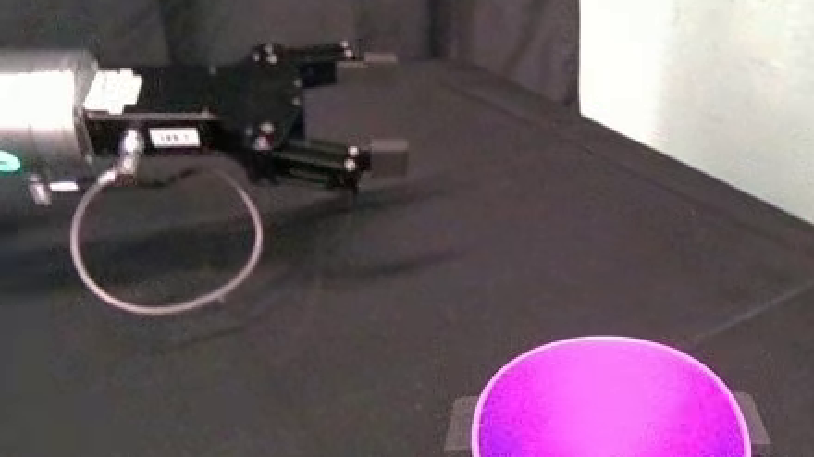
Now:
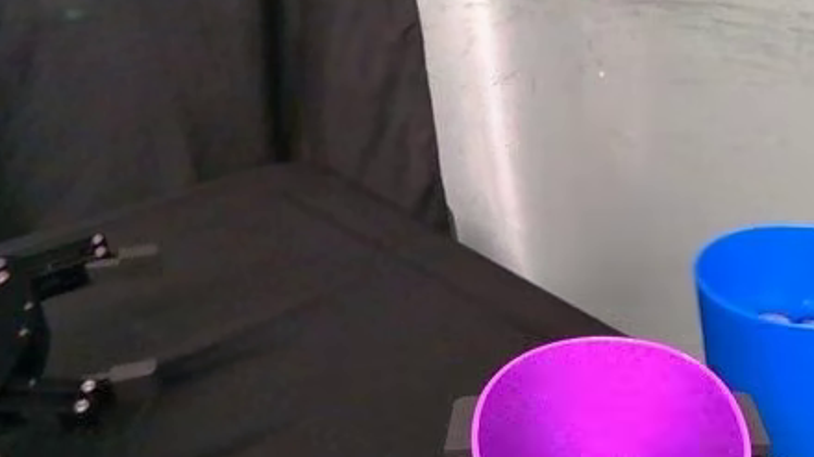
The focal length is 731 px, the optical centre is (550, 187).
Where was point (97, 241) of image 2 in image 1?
[344, 45]
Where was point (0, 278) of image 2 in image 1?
[272, 60]
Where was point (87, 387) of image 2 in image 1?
[353, 152]
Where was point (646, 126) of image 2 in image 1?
[795, 56]
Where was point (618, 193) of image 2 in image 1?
[753, 124]
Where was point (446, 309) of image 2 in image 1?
[615, 180]
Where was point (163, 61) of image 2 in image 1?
out of view
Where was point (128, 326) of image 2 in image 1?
hidden
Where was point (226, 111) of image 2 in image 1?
[393, 2]
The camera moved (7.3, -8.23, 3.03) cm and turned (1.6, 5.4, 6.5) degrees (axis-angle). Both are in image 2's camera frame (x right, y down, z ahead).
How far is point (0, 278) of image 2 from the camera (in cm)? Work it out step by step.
In image 1: (272, 60)
Lens distortion: small
Without the rotation = (272, 60) rotated by (-1.6, -5.4, -6.5) degrees = (179, 113)
Parallax in x = 179 - 0 = 179 px
Pixels from centre = 179 - 550 = -371 px
Depth = (focal length * move right - pixels from centre * move ahead) / parallax = (731 * 7.3 - (-371) * 3.03) / 179 = (5336.3 - (-1124.13)) / 179 = 6460.43 / 179 = 36.1 cm
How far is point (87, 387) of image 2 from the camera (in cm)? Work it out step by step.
In image 1: (353, 152)
Lens distortion: small
Without the rotation = (353, 152) rotated by (-1.6, -5.4, -6.5) degrees = (276, 199)
Parallax in x = 276 - 87 = 189 px
Pixels from centre = 276 - 550 = -274 px
Depth = (focal length * move right - pixels from centre * move ahead) / parallax = (731 * 7.3 - (-274) * 3.03) / 189 = (5336.3 - (-830.22)) / 189 = 6166.52 / 189 = 32.6 cm
